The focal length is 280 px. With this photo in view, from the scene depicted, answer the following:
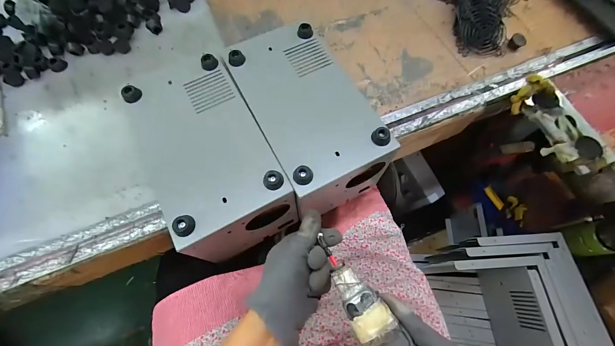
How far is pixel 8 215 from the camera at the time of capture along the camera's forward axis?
0.357 meters

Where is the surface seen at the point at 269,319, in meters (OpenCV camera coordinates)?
(-0.037, 0.142, 0.267)

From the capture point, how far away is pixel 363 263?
17.65 inches

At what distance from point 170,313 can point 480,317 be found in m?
0.602

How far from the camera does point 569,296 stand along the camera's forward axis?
0.447m

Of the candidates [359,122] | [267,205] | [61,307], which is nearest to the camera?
[267,205]

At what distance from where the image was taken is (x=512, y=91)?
1.363ft

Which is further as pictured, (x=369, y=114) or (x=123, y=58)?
(x=123, y=58)

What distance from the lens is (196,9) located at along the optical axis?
1.584 ft

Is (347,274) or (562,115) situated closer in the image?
(347,274)

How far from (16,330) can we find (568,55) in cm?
162.4

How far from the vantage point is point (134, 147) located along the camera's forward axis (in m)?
0.393

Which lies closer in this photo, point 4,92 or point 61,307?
point 4,92

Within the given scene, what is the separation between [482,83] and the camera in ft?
1.379

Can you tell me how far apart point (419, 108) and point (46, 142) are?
53.5cm

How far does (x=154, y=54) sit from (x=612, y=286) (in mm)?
959

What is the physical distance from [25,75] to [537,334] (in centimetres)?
91.6

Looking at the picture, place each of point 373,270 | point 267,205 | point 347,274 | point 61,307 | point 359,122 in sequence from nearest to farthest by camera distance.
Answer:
point 347,274 < point 267,205 < point 359,122 < point 373,270 < point 61,307

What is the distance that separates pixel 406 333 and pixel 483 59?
1.387 feet

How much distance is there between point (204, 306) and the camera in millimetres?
405

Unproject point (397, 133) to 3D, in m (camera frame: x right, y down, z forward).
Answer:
(0.127, -0.056, 0.391)

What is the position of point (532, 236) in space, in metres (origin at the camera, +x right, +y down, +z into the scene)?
(0.397, 0.112, 0.488)

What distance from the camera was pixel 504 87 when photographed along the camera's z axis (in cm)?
41.8
